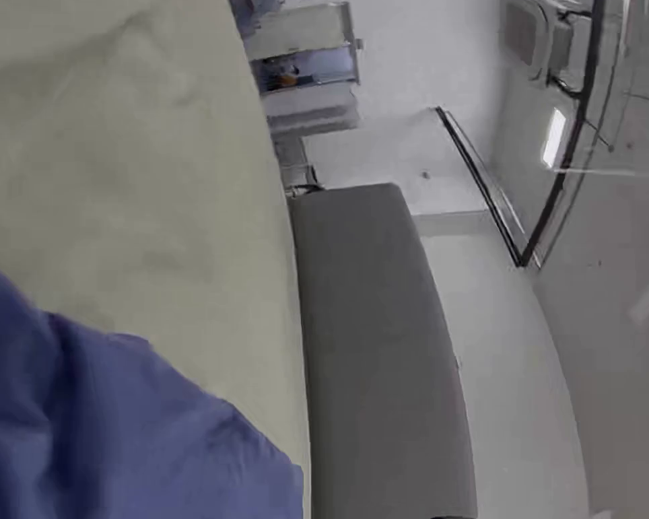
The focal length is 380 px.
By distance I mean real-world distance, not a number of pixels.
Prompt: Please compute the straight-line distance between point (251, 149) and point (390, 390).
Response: 2.6 ft

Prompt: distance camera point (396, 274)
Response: 4.5 ft

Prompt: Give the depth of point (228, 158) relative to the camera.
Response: 1.7 ft

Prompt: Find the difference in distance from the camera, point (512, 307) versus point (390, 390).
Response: 22.1 ft

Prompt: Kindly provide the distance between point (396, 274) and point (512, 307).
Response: 24.8 ft

